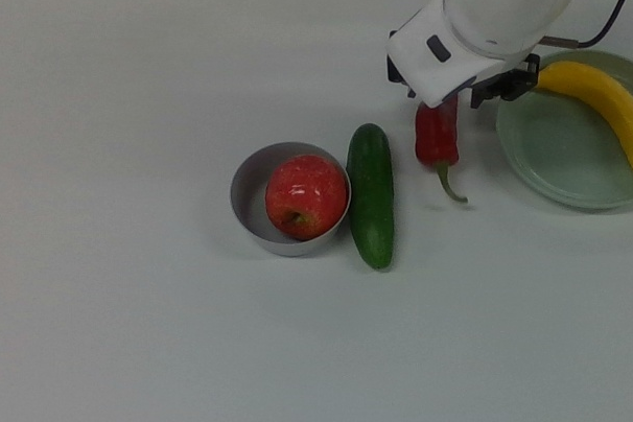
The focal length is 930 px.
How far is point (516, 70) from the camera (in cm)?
84.5
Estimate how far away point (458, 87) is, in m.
0.729
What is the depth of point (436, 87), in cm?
72.7
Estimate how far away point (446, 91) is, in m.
0.727
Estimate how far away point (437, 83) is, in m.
0.726
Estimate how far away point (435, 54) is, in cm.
72.4
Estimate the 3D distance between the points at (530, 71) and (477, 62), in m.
0.141
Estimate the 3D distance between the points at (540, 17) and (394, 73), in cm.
24.0
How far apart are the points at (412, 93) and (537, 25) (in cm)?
26.5
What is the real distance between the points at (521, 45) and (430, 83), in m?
0.075
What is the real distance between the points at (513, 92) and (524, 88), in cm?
1.5
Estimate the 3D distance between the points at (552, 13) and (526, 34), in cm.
4.5
